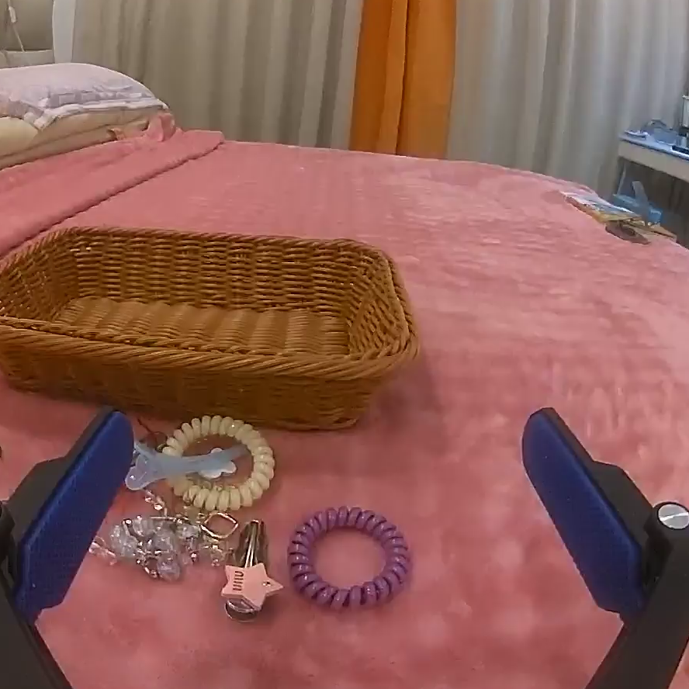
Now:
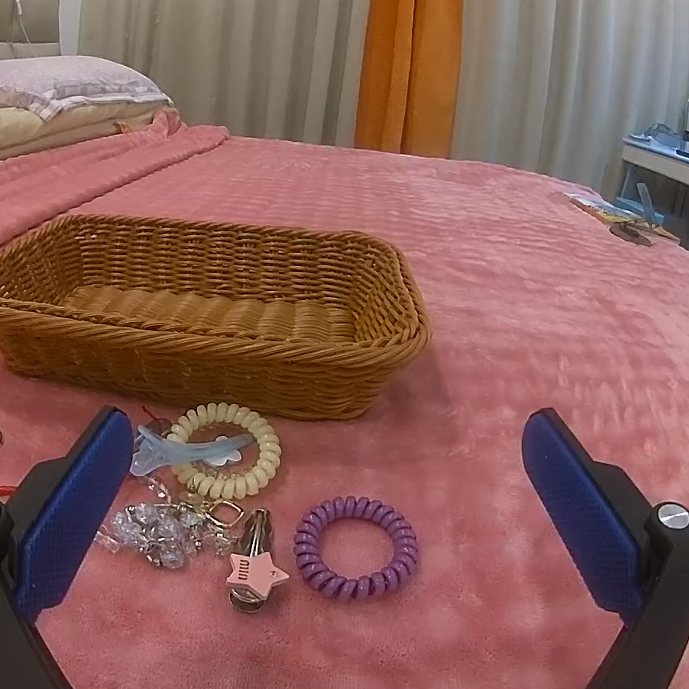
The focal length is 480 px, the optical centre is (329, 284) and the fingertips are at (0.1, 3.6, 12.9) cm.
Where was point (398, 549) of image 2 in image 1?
[389, 559]
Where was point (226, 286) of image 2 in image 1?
[220, 296]
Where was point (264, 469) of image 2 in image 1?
[258, 481]
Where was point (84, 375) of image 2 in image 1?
[80, 389]
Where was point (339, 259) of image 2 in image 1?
[332, 267]
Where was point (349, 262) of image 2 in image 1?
[342, 270]
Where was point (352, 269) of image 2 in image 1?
[345, 277]
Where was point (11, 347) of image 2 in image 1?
[8, 363]
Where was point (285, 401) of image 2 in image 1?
[278, 413]
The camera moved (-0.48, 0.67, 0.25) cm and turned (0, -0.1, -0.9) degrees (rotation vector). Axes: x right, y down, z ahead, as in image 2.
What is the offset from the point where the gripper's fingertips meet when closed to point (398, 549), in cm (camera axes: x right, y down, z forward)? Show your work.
Same point in image 1: (389, 559)
Lens distortion: too large to triangulate
Depth ≈ 17.3 cm
Right of the camera ≈ 2.8 cm
Down from the camera ≈ 10.8 cm
Offset = (right, down, depth) − fingertips = (2.8, 10.8, 17.3) − (0.1, 3.6, 12.9) = (2.7, 7.2, 4.4) cm
Would closing now pinch that exact spot? no
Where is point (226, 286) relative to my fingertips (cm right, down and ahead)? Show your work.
Same point in image 1: (220, 296)
Lens distortion: small
With the camera's turn undone = (220, 296) rotated by (0, 0.1, 0.9) degrees = (221, 294)
Disparity in y = 294 − 286 = 8 px, too small to triangulate
Depth ≈ 37.9 cm
Right of the camera ≈ -8.3 cm
Down from the camera ≈ 0.2 cm
Offset = (right, down, depth) − fingertips = (-8.3, 0.2, 37.9) − (0.1, 3.6, 12.9) = (-8.4, -3.4, 25.0) cm
Would closing now pinch that exact spot? no
